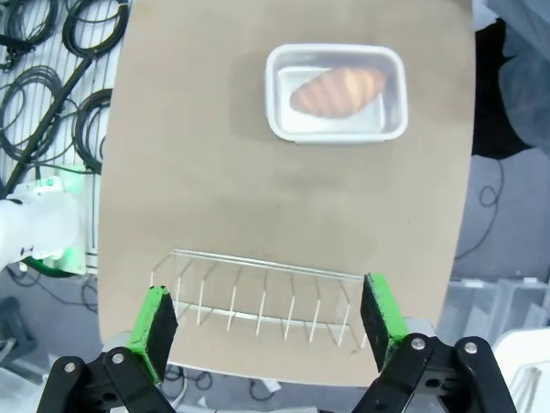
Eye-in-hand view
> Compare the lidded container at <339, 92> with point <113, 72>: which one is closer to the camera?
The lidded container at <339, 92>.
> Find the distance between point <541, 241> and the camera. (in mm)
1343 millimeters.
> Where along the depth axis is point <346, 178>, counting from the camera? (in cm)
49.4 centimeters.
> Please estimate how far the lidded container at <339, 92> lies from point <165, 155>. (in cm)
28.7 centimeters.
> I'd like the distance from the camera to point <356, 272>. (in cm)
50.1 centimeters.
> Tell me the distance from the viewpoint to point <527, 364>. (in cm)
53.0 centimeters.
